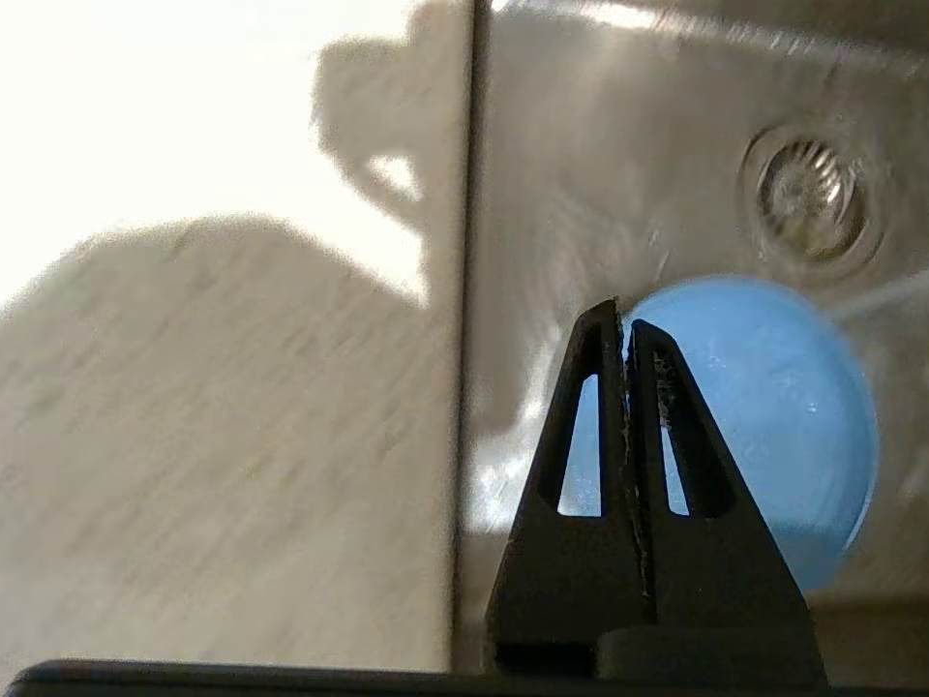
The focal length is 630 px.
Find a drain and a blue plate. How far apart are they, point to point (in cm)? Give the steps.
Drain: at (807, 206), depth ≈ 42.9 cm
Blue plate: at (776, 374), depth ≈ 39.0 cm
Offset across the image ≈ 11.8 cm
Depth offset = 42.9 − 39.0 = 3.9 cm
Distance = √(offset across the image² + depth offset²) = √(11.8² + 3.9²) = 12.4 cm
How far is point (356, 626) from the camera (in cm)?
14.2
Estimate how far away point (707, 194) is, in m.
0.412
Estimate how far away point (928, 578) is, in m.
0.415
